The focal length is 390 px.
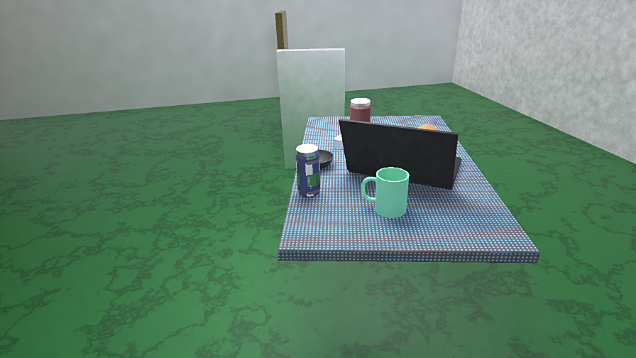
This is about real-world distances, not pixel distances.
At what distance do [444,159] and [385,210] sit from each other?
0.685 ft

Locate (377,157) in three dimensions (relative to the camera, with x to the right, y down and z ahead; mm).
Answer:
(164, -60, 1071)

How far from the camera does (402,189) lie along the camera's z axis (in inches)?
35.57

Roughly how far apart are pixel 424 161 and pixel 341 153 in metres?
0.34

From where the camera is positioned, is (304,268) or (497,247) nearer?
(497,247)

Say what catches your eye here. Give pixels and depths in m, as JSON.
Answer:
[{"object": "laptop", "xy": [401, 151], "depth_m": 1.020}, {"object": "mug", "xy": [389, 192], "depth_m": 0.904}, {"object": "jar", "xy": [308, 170], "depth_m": 0.992}]

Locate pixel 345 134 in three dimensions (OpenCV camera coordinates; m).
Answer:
(0.075, -0.121, 1.056)

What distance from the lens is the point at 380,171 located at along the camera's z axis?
37.27 inches

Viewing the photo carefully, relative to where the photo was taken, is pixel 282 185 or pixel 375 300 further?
pixel 282 185

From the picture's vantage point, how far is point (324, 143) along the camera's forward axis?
53.86 inches

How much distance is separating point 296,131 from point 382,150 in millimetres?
1712

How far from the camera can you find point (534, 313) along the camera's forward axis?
5.157ft

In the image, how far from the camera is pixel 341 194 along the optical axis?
104.1 cm

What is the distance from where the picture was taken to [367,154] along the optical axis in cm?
107.8

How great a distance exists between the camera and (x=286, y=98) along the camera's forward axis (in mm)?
2600

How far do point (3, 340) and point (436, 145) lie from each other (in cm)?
178.9

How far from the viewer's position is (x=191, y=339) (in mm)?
1508

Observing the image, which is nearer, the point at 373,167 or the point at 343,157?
the point at 373,167
